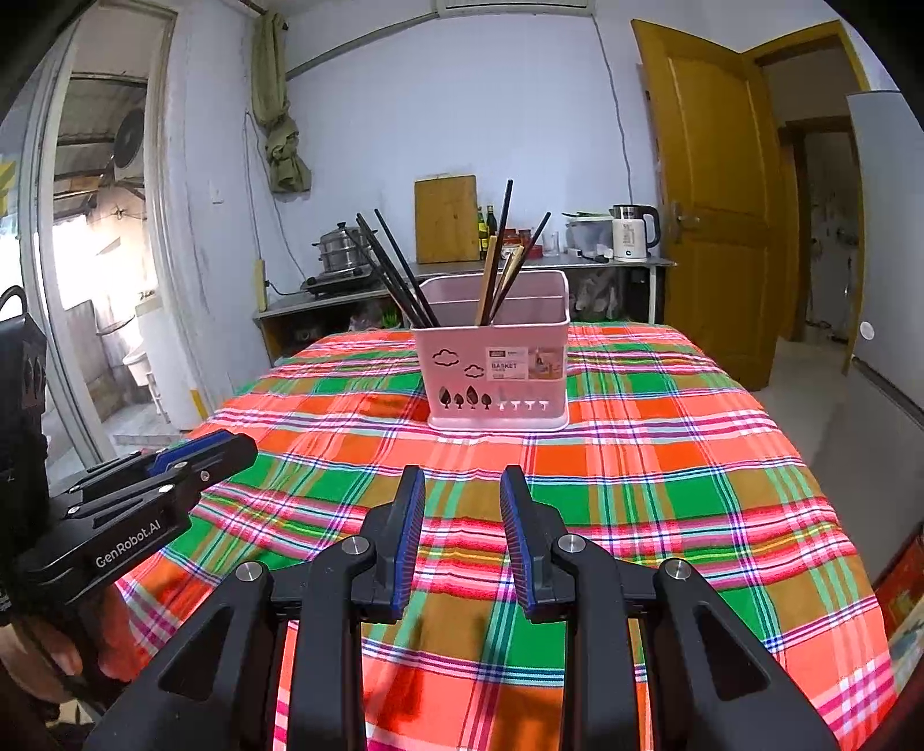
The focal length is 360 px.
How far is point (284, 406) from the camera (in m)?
0.452
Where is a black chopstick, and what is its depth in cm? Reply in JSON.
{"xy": [502, 293], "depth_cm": 31.1}
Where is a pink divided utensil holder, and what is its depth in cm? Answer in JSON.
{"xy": [498, 376], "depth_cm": 33.3}
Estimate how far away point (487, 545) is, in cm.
22.7
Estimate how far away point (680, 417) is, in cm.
31.5
